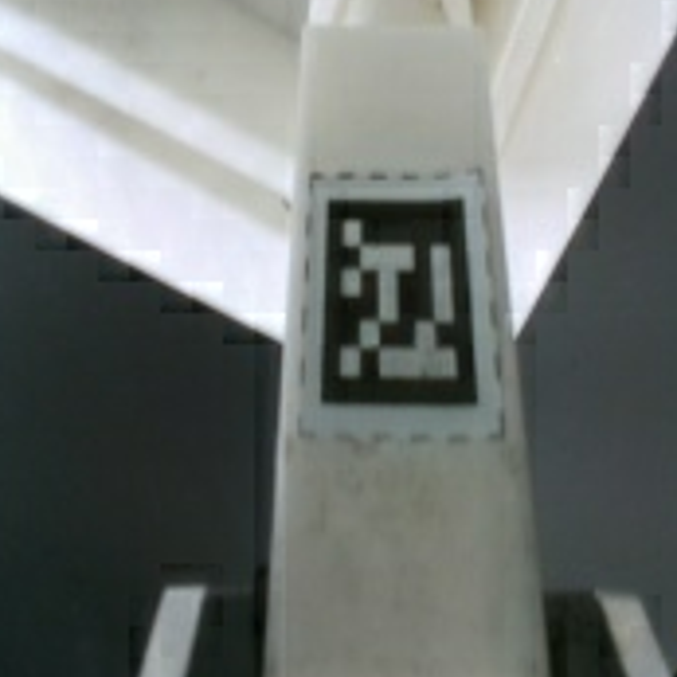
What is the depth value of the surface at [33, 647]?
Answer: I'd say 30 centimetres.
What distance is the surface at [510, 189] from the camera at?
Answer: 13 centimetres from the camera.
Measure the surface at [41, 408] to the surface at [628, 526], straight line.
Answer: Roughly 21 centimetres in a straight line.
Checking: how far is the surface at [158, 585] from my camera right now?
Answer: 27 centimetres.
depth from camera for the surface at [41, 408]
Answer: Maybe 22 centimetres.
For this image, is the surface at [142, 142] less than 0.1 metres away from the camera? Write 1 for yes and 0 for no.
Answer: 0
